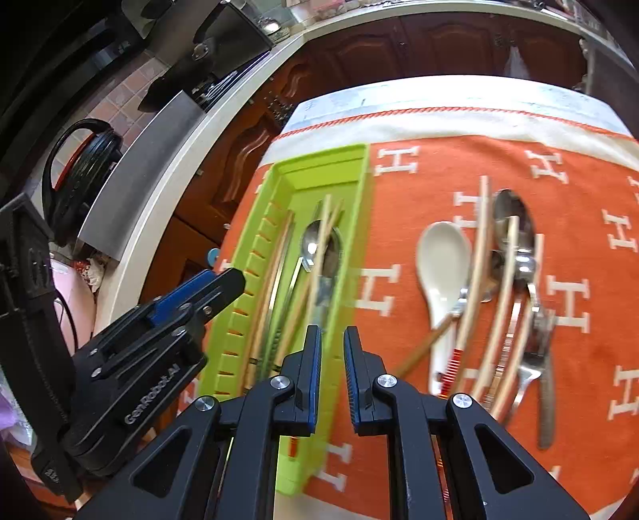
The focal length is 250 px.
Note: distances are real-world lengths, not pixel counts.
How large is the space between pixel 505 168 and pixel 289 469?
1.127ft

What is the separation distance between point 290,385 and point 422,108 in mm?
352

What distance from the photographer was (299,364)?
3.60 inches

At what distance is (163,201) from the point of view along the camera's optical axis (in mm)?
301

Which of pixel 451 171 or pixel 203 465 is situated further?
pixel 451 171

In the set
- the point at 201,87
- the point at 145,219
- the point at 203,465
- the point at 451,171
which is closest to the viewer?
the point at 203,465

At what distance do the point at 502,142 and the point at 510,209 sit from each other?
0.111 m

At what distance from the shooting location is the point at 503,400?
12.1 centimetres

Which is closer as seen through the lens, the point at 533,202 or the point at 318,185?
the point at 533,202

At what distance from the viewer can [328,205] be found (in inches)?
8.80

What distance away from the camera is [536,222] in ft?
0.505

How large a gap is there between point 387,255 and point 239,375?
17.9 centimetres

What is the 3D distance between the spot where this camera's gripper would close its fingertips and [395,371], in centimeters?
6.8

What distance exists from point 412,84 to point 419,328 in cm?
39.3

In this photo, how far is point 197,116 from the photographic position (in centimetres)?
37.6

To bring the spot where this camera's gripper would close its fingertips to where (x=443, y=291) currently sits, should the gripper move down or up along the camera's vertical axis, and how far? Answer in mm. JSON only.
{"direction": "up", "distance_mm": 24}

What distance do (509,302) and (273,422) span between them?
0.173 meters

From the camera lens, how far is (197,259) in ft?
1.286

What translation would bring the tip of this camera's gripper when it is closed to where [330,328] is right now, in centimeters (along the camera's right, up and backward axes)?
(-0.1, 0.3, -2.2)

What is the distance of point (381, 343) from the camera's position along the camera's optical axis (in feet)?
0.591

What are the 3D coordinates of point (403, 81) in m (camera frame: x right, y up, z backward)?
(0.129, 0.345, -0.321)

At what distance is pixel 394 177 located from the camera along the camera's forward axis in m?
0.236

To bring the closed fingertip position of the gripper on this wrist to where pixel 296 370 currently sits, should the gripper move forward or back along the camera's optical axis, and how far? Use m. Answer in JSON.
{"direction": "back", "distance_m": 0.042}

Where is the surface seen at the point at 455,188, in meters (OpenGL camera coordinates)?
(0.119, 0.082, -0.201)

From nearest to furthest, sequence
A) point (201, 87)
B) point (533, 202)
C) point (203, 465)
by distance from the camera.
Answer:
1. point (203, 465)
2. point (533, 202)
3. point (201, 87)

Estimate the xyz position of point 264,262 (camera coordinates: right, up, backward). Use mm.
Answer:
(-68, 13, -249)
